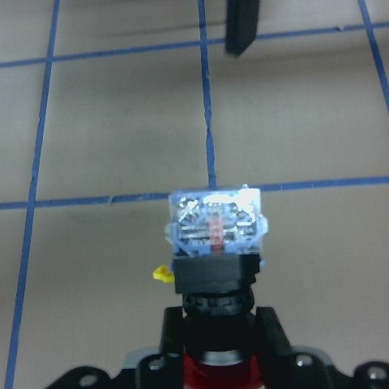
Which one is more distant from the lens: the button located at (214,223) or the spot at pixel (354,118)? The spot at pixel (354,118) lies farther out.
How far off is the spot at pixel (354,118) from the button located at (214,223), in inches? I get 16.6 inches.
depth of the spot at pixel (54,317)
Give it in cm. Looks like 43.2 centimeters.
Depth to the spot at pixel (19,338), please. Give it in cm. Its depth is about 42.7 centimeters.
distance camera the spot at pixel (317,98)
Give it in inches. 20.0 inches or so.
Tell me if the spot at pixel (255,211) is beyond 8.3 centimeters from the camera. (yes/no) yes
